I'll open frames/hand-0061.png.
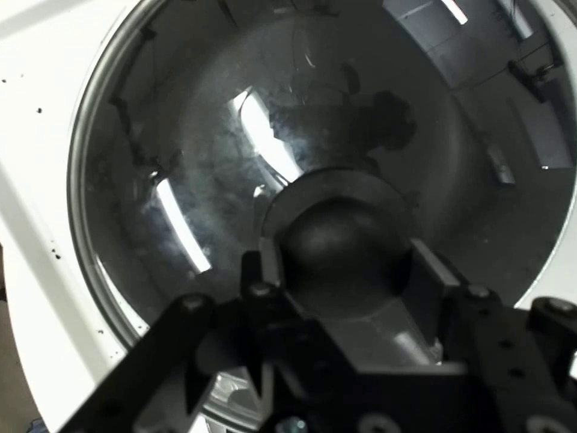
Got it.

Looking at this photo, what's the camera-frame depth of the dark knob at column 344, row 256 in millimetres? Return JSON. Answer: {"estimate_mm": 155}
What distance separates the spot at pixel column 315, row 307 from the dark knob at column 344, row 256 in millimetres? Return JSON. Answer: {"estimate_mm": 22}
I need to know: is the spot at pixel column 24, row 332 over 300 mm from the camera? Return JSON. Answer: {"estimate": true}
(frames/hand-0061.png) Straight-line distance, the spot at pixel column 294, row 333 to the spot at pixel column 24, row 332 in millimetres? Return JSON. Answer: {"estimate_mm": 444}
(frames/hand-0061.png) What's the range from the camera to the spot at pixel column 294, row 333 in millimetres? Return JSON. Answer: {"estimate_mm": 99}
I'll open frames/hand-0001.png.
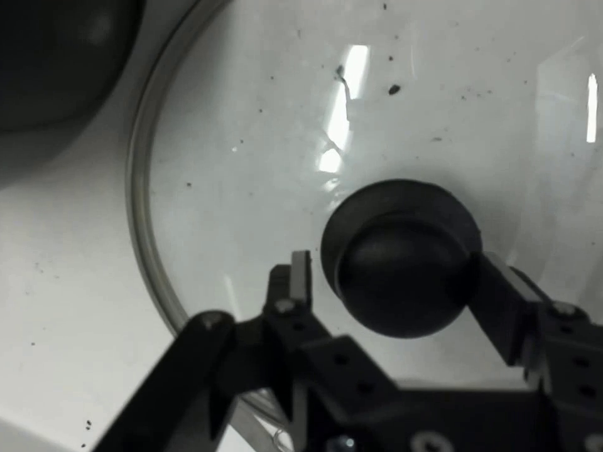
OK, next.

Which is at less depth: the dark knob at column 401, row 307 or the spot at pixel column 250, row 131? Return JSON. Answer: {"estimate": "dark knob at column 401, row 307"}
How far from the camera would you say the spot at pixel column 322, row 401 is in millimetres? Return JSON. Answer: {"estimate_mm": 95}
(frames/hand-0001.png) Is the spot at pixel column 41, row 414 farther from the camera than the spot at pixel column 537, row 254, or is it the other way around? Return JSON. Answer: {"estimate": "spot at pixel column 41, row 414"}
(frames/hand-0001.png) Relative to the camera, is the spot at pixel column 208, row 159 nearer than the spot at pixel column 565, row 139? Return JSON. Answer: {"estimate": false}
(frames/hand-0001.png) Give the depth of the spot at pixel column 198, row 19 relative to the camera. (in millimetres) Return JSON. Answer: {"estimate_mm": 195}
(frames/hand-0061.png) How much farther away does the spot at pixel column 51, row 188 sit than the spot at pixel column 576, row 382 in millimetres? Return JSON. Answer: {"estimate_mm": 264}
